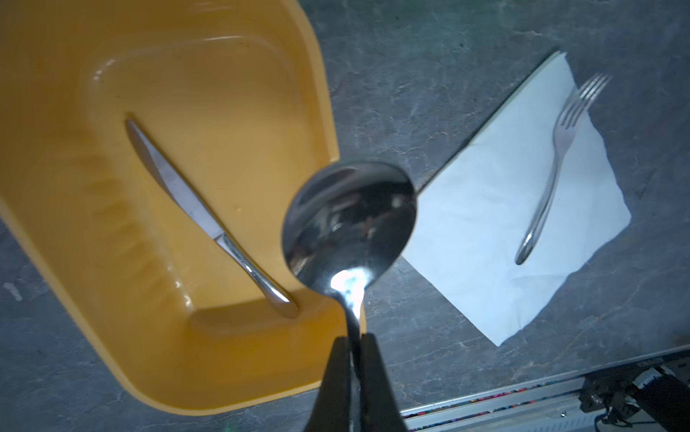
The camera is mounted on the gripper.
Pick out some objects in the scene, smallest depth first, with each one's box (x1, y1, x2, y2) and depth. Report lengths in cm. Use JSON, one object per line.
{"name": "yellow plastic tray", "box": [0, 0, 345, 415], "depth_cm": 16.7}
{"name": "silver table knife", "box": [125, 118, 299, 318], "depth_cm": 17.6}
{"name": "silver fork", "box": [515, 73, 612, 265], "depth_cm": 21.1}
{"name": "white paper napkin", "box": [402, 53, 630, 346], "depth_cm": 22.8}

